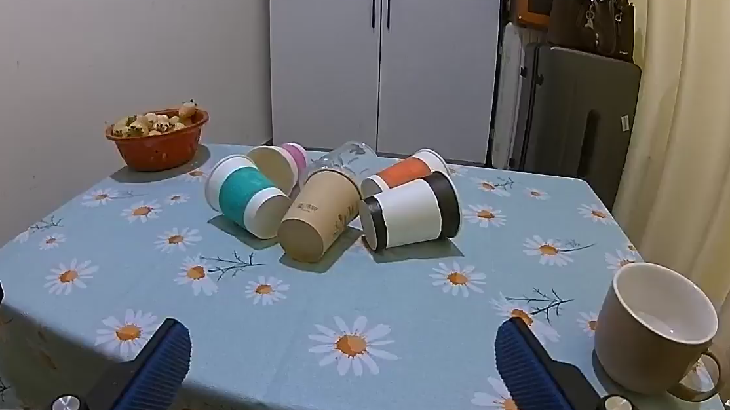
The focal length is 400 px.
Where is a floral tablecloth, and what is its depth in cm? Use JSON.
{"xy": [279, 337], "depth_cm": 30.4}
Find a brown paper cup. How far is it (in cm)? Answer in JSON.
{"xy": [320, 213], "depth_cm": 38.3}
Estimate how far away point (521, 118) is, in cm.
131.6
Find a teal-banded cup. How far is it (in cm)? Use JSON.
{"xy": [246, 196], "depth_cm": 41.7}
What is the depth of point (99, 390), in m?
0.074
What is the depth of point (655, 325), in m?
0.257
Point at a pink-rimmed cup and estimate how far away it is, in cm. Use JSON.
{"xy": [279, 164], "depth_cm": 49.3}
